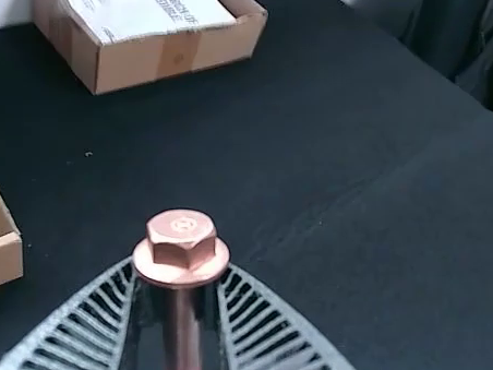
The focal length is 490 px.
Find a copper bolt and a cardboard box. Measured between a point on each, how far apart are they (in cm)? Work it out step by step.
Copper bolt: at (182, 257), depth ≈ 10.9 cm
Cardboard box: at (134, 61), depth ≈ 38.2 cm
Difference across the image ≈ 12.5 cm
Depth difference = 38.2 − 10.9 = 27.3 cm
Distance = √(difference across the image² + depth difference²) = √(12.5² + 27.3²) = 30.0 cm
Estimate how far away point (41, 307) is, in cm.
26.6
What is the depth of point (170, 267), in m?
0.111
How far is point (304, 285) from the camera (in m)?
0.331
